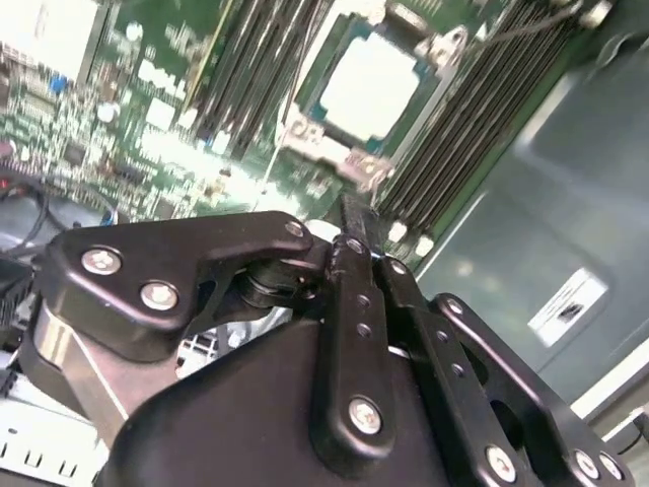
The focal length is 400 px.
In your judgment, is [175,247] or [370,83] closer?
[175,247]

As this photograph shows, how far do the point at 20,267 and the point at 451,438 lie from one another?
235mm

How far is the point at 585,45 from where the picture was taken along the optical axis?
0.220m

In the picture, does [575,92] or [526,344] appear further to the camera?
[575,92]

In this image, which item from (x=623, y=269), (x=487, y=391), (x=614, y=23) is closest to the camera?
(x=487, y=391)

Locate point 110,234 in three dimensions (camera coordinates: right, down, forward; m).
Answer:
(-0.041, -0.001, 0.076)

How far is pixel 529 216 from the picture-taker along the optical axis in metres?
0.203

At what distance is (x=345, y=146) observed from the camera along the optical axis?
23.6 centimetres

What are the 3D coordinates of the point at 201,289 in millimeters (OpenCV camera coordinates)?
(-29, 11, 95)

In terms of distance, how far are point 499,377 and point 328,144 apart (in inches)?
6.57

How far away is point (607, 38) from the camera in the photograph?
0.208 meters

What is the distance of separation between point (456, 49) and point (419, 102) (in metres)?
0.034

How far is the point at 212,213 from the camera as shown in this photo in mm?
256

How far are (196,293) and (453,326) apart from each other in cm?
7.0

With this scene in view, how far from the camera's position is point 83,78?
0.706ft

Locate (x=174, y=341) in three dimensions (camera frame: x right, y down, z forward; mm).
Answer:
(-26, 17, 69)

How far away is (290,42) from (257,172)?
7.6 centimetres

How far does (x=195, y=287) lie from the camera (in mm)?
76

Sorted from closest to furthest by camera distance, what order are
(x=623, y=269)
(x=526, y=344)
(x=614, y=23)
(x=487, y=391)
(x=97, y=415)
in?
1. (x=97, y=415)
2. (x=487, y=391)
3. (x=623, y=269)
4. (x=526, y=344)
5. (x=614, y=23)

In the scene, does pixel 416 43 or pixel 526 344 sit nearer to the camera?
pixel 526 344

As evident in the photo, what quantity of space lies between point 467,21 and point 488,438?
0.708ft

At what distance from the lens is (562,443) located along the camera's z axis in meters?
0.082

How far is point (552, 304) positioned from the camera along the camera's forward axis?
16.7 cm
